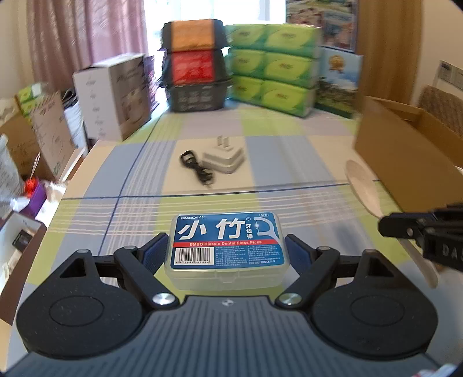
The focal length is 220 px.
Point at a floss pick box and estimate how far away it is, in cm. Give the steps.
Position in the image: (227, 246)
Edges: (167, 254), (286, 248)
Size in the image = sqrt((286 - 167)^2 + (254 - 248)^2) = 119 px
Actual size ≈ 7.8 cm
Depth = focal length * actual size / size in the image = 220 * 7.8 / 119 = 14.4 cm
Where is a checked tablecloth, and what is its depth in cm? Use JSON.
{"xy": [260, 139], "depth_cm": 45.3}
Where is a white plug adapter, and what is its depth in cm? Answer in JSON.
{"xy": [224, 156], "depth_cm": 35.3}
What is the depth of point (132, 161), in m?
0.39
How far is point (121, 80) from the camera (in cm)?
38.9
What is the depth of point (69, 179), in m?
0.95
